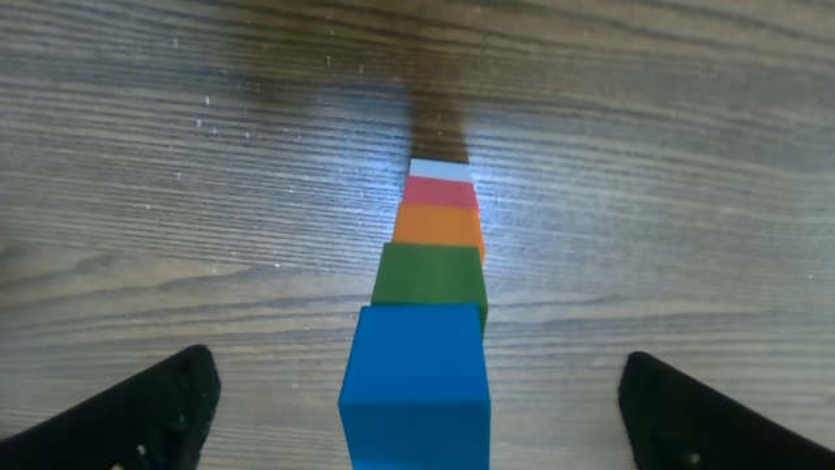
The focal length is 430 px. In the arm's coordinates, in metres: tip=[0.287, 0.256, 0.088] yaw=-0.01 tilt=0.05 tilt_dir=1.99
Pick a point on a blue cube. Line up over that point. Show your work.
Blue cube: pixel (418, 380)
Spot straight below the gripper: (416, 370)
Offset right in the picture ~ 0.001 m
Offset up in the picture ~ 0.012 m (as if seen from straight overhead; perspective puts the point's pixel below the landing spot)
Picture right, in the arm's axes = (cos(yaw), sin(yaw)) = (cos(-0.01), sin(-0.01)) = (1.000, -0.010)
Picture up, in the arm's axes = (-sin(yaw), cos(yaw)) = (0.010, 1.000)
Move = offset right * picture right + offset up * picture up = 0.001 * (1.000, -0.010) + 0.012 * (0.010, 1.000) = (0.001, 0.012) m
New position = tip + move = (0.287, 0.256) + (0.001, 0.012) = (0.288, 0.268) m
Distance to move = sqrt(0.001**2 + 0.012**2) = 0.012 m
Lined up before the move (within 0.02 m)? 0.012 < 0.02, so yes
